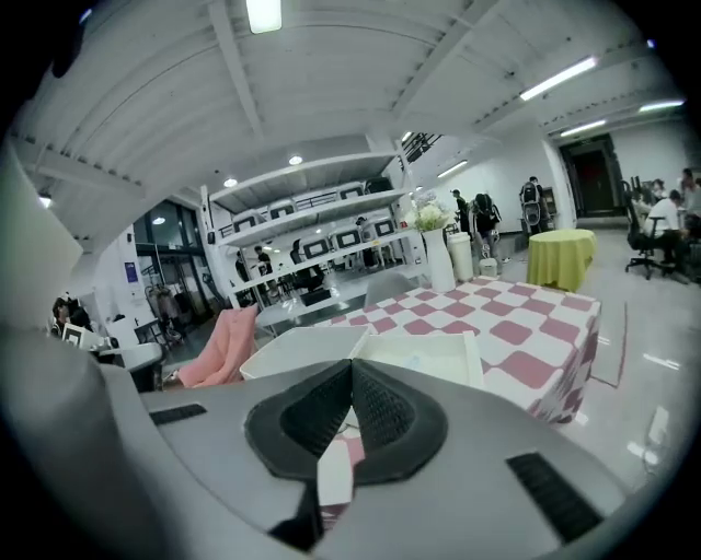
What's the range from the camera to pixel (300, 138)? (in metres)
approximately 1.88 m
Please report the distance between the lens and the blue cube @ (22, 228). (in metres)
This image doesn't seem to have a blue cube in it.
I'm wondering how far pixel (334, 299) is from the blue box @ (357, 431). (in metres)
I can't answer that: there isn't a blue box in the photo.
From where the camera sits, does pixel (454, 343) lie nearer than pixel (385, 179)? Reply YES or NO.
YES
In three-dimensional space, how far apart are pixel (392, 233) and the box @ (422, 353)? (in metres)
approximately 1.65 m
